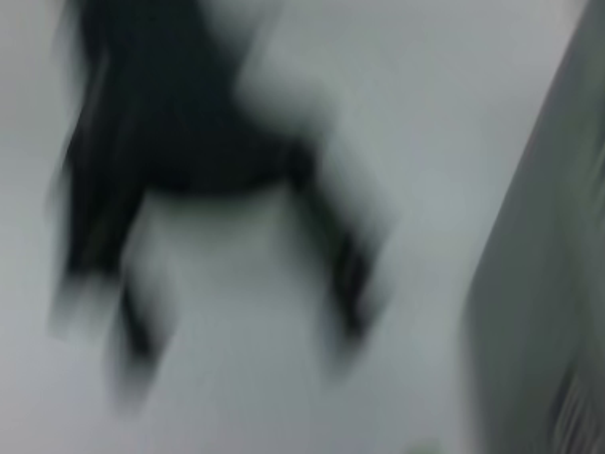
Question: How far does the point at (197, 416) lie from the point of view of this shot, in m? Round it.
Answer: 0.45 m

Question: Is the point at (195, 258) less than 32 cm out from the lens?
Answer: No

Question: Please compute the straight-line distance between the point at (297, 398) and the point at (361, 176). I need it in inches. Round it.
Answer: 6 in

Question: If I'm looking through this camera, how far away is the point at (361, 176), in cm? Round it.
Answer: 55 cm

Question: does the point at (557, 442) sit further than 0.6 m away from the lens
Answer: No

